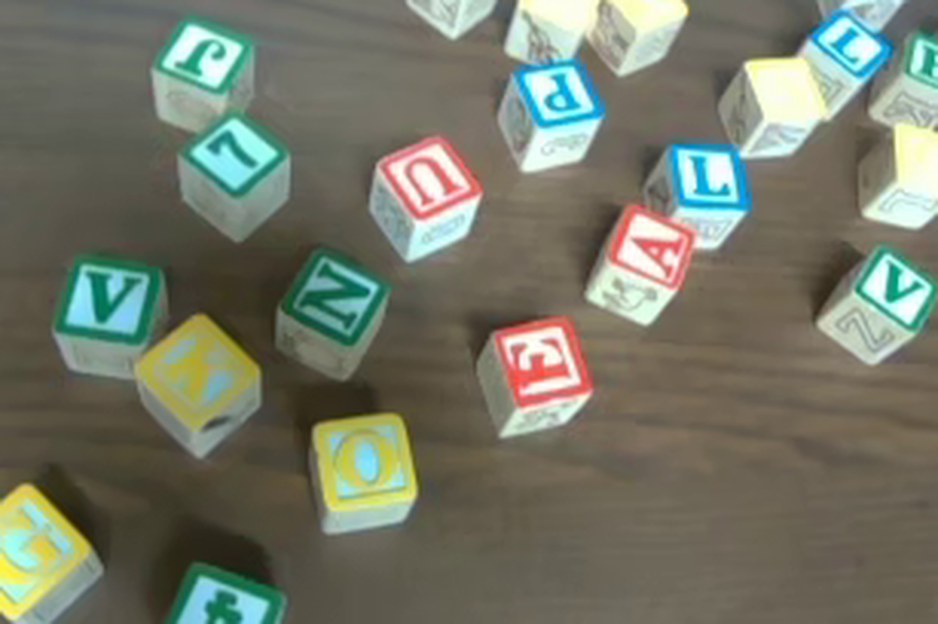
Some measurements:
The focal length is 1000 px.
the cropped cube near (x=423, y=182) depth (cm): 37
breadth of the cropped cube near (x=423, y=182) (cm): 4
